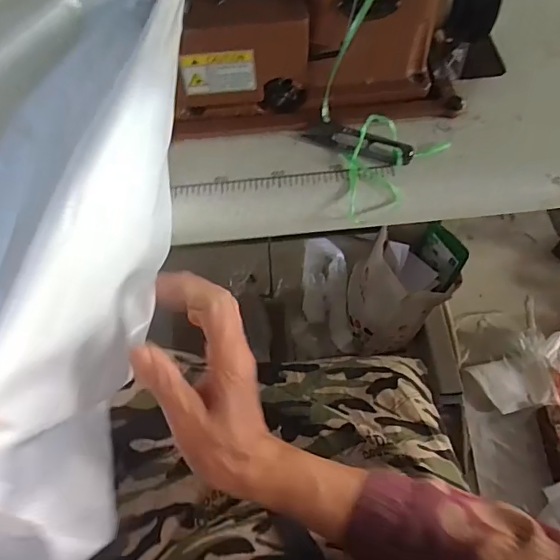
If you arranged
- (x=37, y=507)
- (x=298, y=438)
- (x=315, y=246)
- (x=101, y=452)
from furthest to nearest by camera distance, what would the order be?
(x=315, y=246), (x=298, y=438), (x=101, y=452), (x=37, y=507)

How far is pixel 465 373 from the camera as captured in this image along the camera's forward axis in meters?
1.060

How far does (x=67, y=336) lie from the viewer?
0.288 meters

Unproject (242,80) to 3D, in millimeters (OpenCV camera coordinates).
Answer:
(-34, -178, 433)

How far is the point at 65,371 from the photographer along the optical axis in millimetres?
295

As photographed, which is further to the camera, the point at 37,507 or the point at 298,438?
the point at 298,438

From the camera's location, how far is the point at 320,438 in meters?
0.513

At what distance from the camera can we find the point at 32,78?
1.368 feet

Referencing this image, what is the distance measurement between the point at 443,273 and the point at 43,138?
2.471 ft

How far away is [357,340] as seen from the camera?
1.060 metres

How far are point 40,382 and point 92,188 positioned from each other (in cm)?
12.0

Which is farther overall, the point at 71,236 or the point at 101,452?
the point at 101,452

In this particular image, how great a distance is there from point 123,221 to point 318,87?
0.790 feet

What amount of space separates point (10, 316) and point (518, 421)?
3.348 feet

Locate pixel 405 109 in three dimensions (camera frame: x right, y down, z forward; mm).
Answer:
(122, -165, 469)

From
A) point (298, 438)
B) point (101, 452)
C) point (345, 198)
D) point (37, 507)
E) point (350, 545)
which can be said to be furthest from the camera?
point (298, 438)

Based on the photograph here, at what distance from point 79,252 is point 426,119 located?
1.112 feet

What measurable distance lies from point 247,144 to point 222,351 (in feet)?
0.750

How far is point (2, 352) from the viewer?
250 millimetres

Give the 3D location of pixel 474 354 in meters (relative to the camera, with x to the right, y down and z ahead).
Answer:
(0.437, 0.167, 1.088)

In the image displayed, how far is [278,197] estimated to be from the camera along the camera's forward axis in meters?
0.430

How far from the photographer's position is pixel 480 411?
3.314 feet

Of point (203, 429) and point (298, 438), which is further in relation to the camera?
point (298, 438)
